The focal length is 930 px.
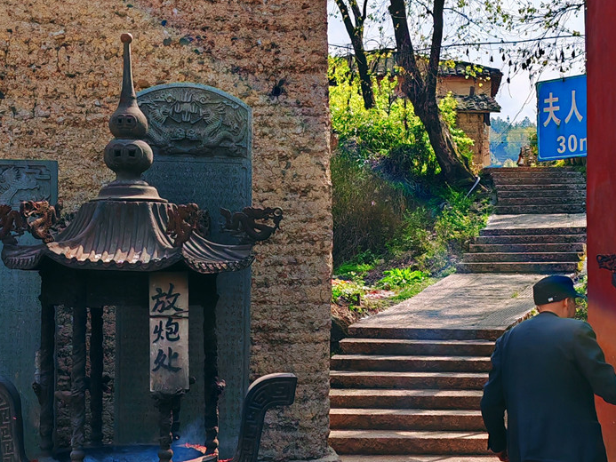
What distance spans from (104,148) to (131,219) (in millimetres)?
916

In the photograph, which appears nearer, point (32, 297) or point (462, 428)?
point (32, 297)

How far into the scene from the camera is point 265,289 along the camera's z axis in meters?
5.49

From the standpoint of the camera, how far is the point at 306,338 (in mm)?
5501

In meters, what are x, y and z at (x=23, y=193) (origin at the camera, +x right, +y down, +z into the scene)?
(-1.59, -0.21, 5.30)

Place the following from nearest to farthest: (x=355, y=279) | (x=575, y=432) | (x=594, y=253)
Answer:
(x=575, y=432) → (x=594, y=253) → (x=355, y=279)

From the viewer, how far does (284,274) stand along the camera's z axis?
18.1ft

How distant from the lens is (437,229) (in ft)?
53.9

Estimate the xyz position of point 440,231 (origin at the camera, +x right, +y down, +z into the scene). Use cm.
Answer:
(233, 1, 1629)

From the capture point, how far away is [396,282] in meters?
14.2

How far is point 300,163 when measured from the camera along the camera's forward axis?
5.54m

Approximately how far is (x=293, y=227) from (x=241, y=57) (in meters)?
1.04

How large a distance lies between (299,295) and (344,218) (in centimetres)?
1064

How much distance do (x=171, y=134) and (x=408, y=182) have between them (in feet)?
44.9

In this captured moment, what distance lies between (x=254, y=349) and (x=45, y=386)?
1.33 m

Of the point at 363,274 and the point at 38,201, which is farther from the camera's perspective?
the point at 363,274

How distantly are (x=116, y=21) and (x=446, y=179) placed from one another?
13.8m

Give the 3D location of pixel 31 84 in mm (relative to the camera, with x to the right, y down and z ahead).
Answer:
(-1575, -830, 5438)

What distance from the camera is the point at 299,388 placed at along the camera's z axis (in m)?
5.49

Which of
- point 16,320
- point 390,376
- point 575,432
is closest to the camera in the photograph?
point 575,432

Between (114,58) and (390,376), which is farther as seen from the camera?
(390,376)

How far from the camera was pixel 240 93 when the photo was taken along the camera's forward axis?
552 centimetres

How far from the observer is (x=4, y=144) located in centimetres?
539
